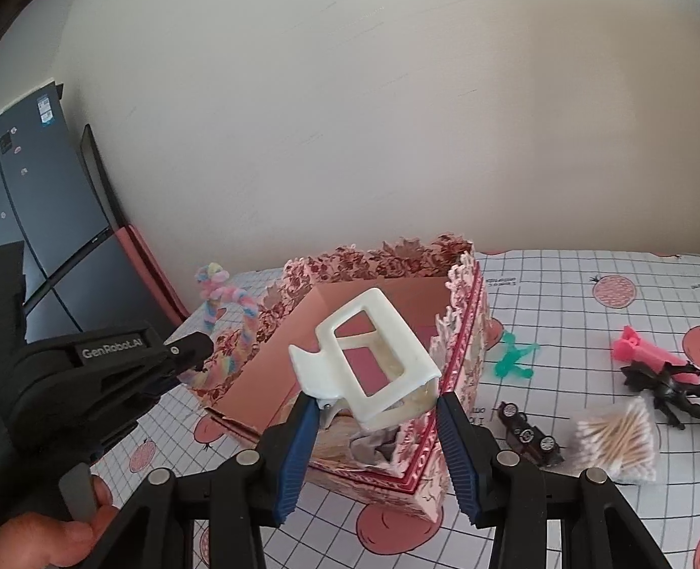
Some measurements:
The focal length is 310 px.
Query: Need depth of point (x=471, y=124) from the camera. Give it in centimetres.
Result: 43.8
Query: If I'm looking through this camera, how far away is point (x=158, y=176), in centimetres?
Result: 80.9
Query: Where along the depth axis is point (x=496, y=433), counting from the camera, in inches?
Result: 8.9
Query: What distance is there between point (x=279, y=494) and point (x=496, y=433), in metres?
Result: 0.231
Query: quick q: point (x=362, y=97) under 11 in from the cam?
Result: no
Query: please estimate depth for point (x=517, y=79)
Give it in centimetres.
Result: 35.2
